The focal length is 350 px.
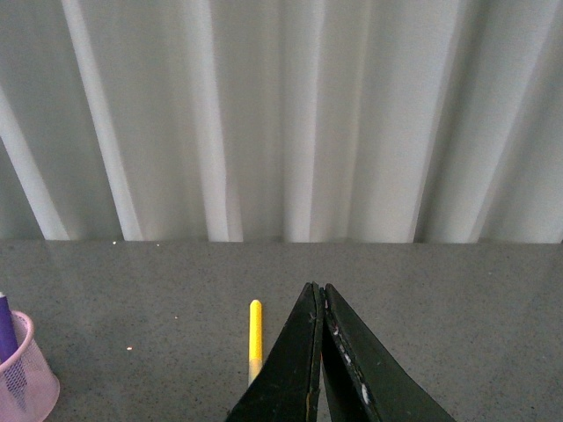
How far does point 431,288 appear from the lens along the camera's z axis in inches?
20.82

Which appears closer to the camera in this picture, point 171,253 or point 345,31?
point 345,31

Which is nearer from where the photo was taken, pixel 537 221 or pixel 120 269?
pixel 120 269

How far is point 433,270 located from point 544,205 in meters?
0.244

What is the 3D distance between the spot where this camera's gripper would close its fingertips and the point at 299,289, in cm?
43.3

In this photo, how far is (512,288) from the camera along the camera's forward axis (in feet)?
1.735

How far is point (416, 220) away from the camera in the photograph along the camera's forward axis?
0.618 meters

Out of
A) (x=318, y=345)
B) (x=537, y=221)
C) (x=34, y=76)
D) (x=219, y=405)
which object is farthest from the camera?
(x=537, y=221)

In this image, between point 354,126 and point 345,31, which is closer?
point 345,31

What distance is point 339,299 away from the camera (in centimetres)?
9.0

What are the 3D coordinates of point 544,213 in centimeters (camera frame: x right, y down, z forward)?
(46.6, -0.4, 61.4)

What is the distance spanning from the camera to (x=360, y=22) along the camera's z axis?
0.476 meters

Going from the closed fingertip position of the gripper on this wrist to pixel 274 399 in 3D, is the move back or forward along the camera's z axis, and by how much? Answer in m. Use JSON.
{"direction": "back", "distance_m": 0.041}

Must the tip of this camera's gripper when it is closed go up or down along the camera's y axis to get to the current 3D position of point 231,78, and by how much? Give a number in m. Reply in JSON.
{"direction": "up", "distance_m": 0.217}

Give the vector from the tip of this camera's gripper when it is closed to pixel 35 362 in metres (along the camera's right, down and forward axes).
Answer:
(-0.242, 0.118, 0.229)

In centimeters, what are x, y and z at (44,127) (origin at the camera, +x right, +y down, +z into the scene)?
(-36.8, -13.6, 53.8)

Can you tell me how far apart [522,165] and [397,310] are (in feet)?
1.145

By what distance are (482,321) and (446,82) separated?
334 millimetres

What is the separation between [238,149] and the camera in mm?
555

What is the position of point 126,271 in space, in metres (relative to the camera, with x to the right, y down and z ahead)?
(-0.250, 0.090, 0.560)

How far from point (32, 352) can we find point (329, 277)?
0.382m

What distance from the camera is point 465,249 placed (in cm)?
61.9

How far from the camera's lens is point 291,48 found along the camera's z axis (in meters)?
0.492

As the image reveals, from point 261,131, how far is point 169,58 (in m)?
0.175

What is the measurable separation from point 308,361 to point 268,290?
1.511ft

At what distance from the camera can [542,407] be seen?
1.215 ft

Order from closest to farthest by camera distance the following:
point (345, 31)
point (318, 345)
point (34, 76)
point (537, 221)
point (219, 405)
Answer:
point (318, 345) → point (219, 405) → point (345, 31) → point (34, 76) → point (537, 221)
